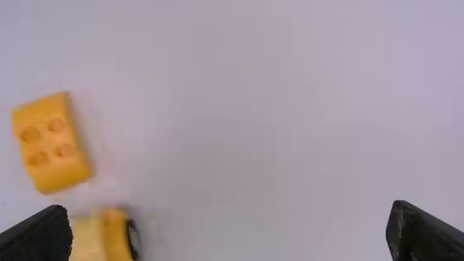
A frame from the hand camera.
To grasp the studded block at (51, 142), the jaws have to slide left.
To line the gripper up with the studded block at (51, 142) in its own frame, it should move 4.1 inches left and 1.3 inches down.
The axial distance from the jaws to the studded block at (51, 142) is 3.6 inches.
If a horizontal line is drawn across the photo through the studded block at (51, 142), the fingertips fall below it.
